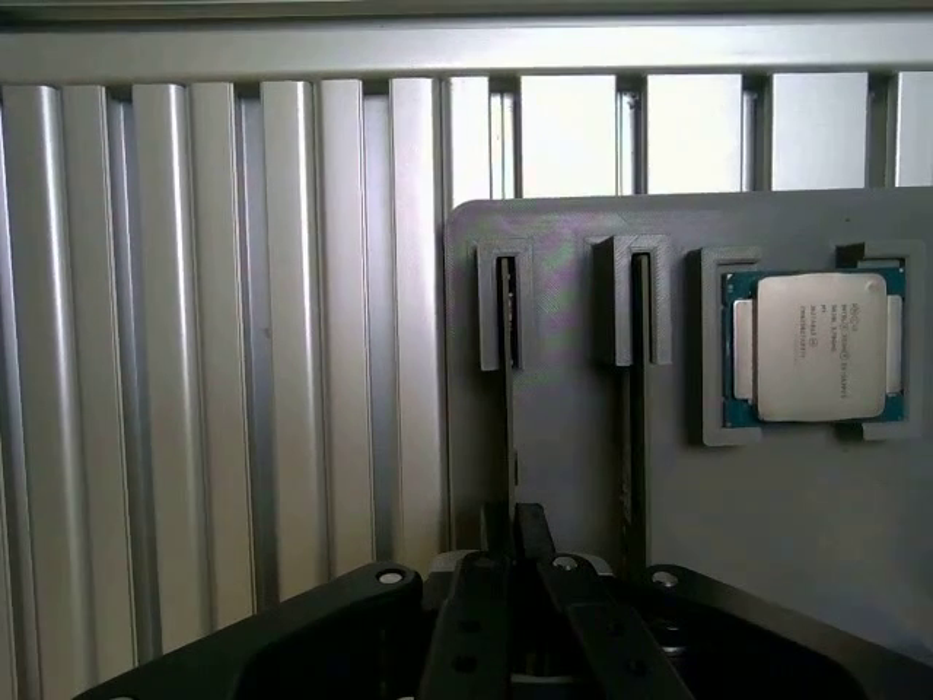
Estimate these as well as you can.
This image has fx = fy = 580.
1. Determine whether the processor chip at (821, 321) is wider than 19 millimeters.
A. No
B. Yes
B.
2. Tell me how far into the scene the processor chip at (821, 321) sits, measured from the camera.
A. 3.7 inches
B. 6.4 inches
B.
